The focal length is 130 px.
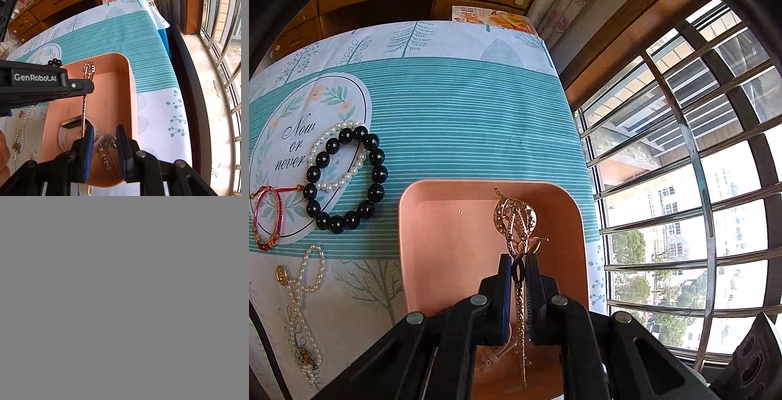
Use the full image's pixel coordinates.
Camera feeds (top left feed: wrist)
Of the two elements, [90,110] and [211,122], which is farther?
[211,122]

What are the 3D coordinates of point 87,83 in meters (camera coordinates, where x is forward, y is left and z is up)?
(0.154, 0.040, 0.017)

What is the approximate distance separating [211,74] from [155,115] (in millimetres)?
543

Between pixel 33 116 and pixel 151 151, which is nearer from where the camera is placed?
pixel 151 151

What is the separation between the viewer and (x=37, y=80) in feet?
0.213

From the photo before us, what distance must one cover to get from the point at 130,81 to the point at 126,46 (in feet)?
0.397

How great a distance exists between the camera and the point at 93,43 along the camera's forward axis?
0.918 ft

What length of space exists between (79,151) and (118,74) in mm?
159

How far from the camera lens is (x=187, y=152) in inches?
5.80

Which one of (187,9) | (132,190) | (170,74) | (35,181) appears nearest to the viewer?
(35,181)

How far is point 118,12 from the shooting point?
31.2cm

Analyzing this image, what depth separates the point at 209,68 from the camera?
1.760ft

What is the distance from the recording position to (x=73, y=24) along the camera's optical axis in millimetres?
350

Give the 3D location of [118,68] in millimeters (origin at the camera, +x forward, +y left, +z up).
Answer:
(215, 3, 48)

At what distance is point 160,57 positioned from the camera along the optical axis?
0.704 ft

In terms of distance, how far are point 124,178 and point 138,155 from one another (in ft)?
0.057

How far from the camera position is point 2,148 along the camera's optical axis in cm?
6.5
